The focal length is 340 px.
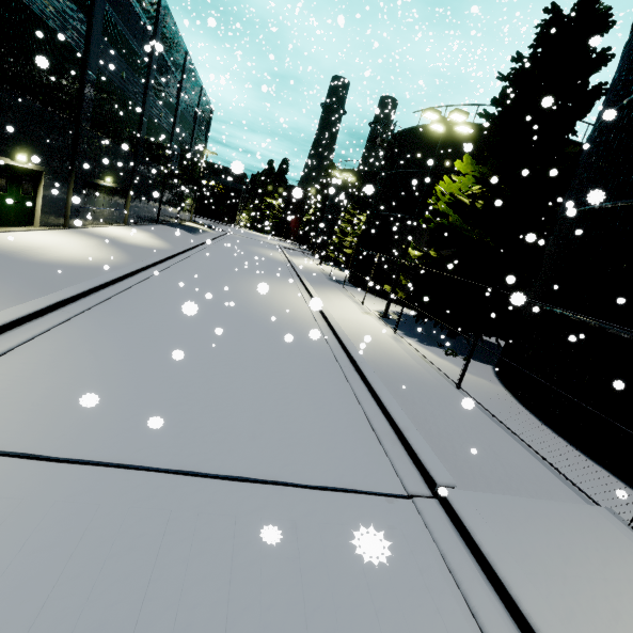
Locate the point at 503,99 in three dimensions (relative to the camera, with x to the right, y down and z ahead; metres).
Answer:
(8.37, -9.68, 14.88)

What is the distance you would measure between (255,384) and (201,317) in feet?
13.5

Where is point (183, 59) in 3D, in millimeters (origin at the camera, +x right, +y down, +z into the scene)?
(-11480, -22228, 29330)

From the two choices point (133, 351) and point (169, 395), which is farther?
point (133, 351)

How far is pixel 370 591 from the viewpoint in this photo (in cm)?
352

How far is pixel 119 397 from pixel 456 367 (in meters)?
10.6

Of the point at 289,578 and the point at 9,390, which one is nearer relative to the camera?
the point at 289,578

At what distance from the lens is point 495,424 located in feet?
27.1

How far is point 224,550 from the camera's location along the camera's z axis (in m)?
3.53

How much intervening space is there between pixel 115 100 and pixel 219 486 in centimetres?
2362

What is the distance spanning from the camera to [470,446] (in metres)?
6.97

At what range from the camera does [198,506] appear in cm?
395

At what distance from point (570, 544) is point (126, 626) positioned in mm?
5266

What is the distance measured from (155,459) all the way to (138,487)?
48 cm

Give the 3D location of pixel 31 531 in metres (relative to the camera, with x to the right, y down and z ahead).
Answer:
(-2.61, 1.97, 3.23)

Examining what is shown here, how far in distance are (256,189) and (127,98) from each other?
185 feet

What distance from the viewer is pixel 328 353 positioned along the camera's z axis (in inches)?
405

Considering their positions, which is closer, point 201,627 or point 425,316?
point 201,627

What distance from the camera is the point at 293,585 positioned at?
3372 mm

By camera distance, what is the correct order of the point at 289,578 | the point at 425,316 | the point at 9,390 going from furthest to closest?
1. the point at 425,316
2. the point at 9,390
3. the point at 289,578

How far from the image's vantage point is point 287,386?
293 inches

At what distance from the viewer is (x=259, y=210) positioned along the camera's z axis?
251ft

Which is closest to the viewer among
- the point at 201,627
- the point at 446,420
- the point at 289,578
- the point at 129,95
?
the point at 201,627
